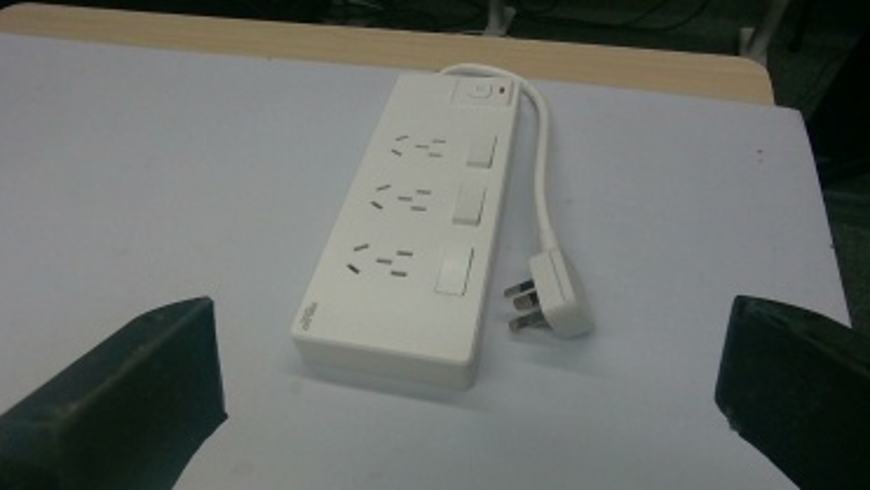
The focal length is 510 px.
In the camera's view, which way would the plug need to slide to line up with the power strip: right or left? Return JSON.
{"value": "left"}
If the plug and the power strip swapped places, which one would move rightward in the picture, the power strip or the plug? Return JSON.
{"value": "the power strip"}
